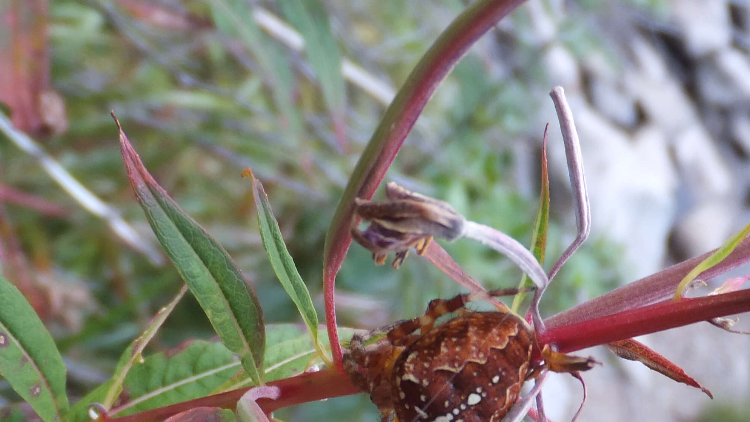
the brown spider distance to camera: 0.08 m
depth to the leaf with spots at pixel (202, 266): 0.09 m
